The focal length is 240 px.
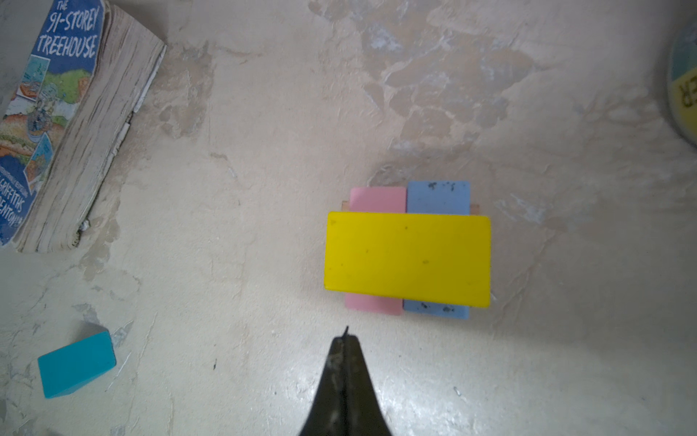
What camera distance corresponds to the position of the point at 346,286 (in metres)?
0.10

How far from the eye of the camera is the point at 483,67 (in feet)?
0.49

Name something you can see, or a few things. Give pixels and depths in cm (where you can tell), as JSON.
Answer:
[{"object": "pink block", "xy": [376, 199]}, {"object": "yellow block", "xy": [407, 264], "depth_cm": 9.1}, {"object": "desk", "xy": [245, 158], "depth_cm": 18.7}, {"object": "light blue block", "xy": [438, 197], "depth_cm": 11.9}]

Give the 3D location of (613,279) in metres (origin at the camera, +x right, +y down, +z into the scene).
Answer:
(0.134, 0.030, 0.123)

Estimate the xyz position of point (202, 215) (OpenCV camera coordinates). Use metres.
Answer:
(-0.112, 0.000, 0.192)

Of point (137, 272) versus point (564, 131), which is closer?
point (564, 131)

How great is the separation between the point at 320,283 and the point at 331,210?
0.05 meters

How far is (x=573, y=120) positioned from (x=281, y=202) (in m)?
0.18

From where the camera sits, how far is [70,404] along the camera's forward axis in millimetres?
209

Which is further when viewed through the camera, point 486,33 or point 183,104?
point 183,104

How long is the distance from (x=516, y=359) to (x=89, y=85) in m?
0.33

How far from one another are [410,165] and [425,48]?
0.07 metres

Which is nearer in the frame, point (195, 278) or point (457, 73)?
point (457, 73)

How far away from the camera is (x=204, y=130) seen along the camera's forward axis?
20.0 cm

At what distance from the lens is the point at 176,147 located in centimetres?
20.6

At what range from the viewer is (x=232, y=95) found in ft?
0.64

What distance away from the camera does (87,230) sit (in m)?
0.22

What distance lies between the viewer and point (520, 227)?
13.5cm
